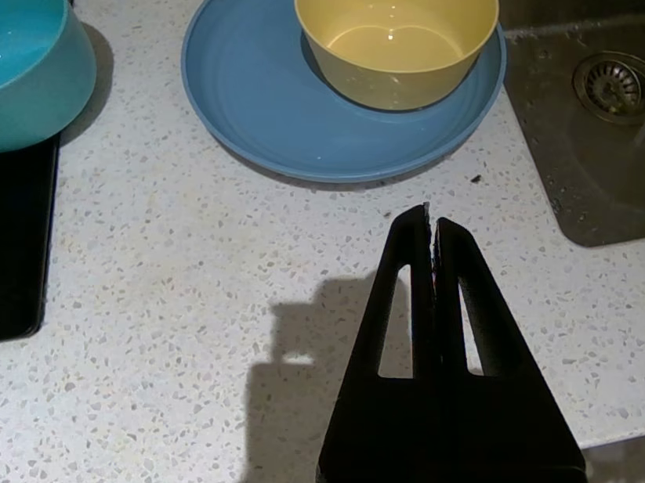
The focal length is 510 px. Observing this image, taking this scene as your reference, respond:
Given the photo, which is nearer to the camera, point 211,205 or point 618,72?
point 211,205

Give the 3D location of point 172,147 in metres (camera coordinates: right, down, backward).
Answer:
(-0.090, -0.057, -0.320)

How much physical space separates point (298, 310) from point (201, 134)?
130 millimetres

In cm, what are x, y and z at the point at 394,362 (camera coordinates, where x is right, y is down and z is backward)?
(3.8, 6.2, -25.8)

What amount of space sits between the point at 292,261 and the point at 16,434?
15.6 cm

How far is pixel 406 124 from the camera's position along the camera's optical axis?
0.31m

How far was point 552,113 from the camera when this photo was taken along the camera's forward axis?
1.906ft

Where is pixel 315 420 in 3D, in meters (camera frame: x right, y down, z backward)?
(-0.003, 0.087, -0.248)

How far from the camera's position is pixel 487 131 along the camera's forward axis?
314 millimetres

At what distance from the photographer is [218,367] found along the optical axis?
0.863ft

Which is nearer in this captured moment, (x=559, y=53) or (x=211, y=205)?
(x=211, y=205)

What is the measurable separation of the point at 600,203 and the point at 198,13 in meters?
0.44

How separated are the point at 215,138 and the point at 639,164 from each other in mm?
480

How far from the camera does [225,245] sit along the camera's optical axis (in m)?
0.29

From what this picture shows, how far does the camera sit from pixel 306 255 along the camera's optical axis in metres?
0.28

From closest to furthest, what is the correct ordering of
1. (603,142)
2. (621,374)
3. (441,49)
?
(621,374) < (441,49) < (603,142)

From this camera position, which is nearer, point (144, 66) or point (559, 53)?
point (144, 66)

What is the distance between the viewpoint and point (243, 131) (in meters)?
0.31

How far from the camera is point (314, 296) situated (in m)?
0.28

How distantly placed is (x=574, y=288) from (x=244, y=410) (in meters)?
0.18

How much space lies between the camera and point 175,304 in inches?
10.98

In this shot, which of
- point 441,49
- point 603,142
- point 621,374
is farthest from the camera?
point 603,142

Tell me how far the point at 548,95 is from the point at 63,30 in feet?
1.70
